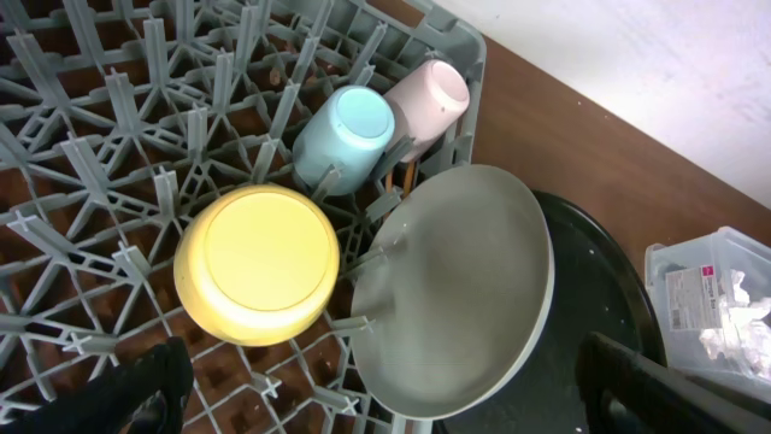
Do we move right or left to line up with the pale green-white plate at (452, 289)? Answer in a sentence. Aligning the TCP with the pale green-white plate at (452, 289) requires a shift to the right.
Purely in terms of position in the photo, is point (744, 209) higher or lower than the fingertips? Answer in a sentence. In the photo, point (744, 209) appears higher than the fingertips.
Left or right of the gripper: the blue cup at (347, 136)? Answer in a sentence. With the gripper as reference, the blue cup at (347, 136) sits to the left.
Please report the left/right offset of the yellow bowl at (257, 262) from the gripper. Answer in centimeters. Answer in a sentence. The lateral move that lines the hand up with the yellow bowl at (257, 262) is 8.3 centimeters to the left.
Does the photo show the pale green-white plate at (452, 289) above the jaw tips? Yes.
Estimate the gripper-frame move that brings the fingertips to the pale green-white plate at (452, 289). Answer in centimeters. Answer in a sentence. The TCP reaches the pale green-white plate at (452, 289) after a tool-frame translation of 5.0 centimeters to the right, 10.5 centimeters down and 16.8 centimeters forward.
